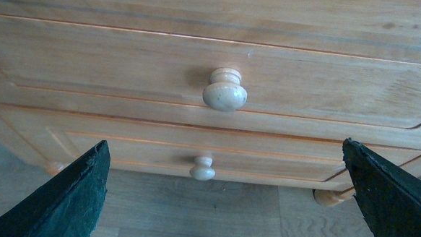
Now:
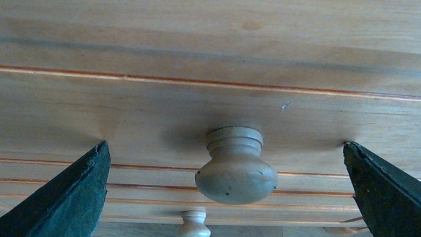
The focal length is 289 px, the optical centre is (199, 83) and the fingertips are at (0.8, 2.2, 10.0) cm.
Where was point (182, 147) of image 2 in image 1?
[196, 83]
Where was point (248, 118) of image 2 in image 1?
[231, 62]
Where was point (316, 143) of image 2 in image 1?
[273, 83]
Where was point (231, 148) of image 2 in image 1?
[222, 77]
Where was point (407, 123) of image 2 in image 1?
[319, 68]
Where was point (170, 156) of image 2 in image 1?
[189, 92]
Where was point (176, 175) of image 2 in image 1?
[192, 111]
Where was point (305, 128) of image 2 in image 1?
[263, 70]
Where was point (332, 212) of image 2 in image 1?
[308, 163]
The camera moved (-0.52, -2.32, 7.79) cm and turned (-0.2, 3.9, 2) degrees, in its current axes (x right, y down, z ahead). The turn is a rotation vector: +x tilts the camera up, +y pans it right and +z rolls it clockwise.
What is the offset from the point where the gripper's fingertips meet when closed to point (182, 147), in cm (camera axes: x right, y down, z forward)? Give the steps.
Match in image 1: (196, 83)
Lens distortion: small
Corrected for the turn = (196, 83) rotated by (0.2, -3.9, -2) degrees = (176, 82)
Parallax in y = 82 − 147 = -65 px
Pixels from centre = 82 − 83 = -1 px
Depth = (focal length × move down − pixels from centre × move ahead) ÷ parallax = (289 × (-2.32) − (-1) × 7.79) ÷ (-65) = (-670.48 − (-7.79)) ÷ (-65) = -662.69 ÷ (-65) = 10.2 cm
Right of the camera = (x − centre x) × depth ÷ focal length = (182 − 199) × 10.2 ÷ 289 = -0.6 cm
Down from the camera = (y − centre y) × depth ÷ focal length = (147 − 83) × 10.2 ÷ 289 = 2.3 cm
Offset = (right, down, depth) − fingertips = (-0.6, 2.3, 10.2) − (0.8, 2.2, 10.0) = (-1.4, 0.1, 0.2) cm
Would the fingertips close on that exact spot? yes
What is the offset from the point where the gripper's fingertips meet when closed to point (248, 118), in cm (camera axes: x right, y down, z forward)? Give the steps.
Match in image 1: (231, 62)
Lens distortion: small
Corrected for the turn = (231, 62) rotated by (0.2, -3.9, -2) degrees = (210, 60)
Parallax in y = 60 − 118 = -58 px
Pixels from centre = 60 − 83 = -23 px
Depth = (focal length × move down − pixels from centre × move ahead) ÷ parallax = (289 × (-2.32) − (-23) × 7.79) ÷ (-58) = (-670.48 − (-179.17)) ÷ (-58) = -491.31 ÷ (-58) = 8.5 cm
Right of the camera = (x − centre x) × depth ÷ focal length = (248 − 199) × 8.5 ÷ 289 = 1.4 cm
Down from the camera = (y − centre y) × depth ÷ focal length = (118 − 83) × 8.5 ÷ 289 = 1.0 cm
Offset = (right, down, depth) − fingertips = (1.4, 1.0, 8.5) − (0.8, 2.2, 10.0) = (0.6, -1.2, -1.5) cm
Would the fingertips close on that exact spot? no
